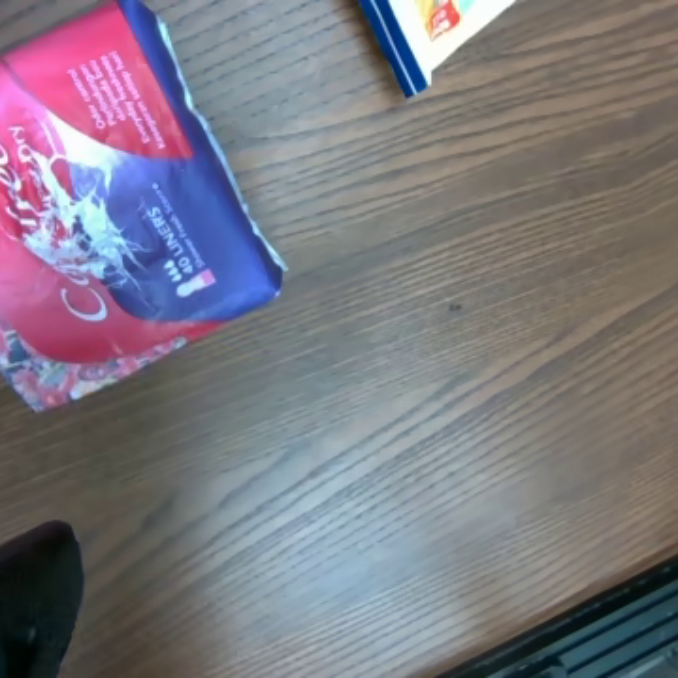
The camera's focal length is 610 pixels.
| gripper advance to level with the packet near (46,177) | 0.163 m |
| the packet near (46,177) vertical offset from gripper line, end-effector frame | Up: 0.026 m |
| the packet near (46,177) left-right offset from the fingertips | Left: 0.130 m |
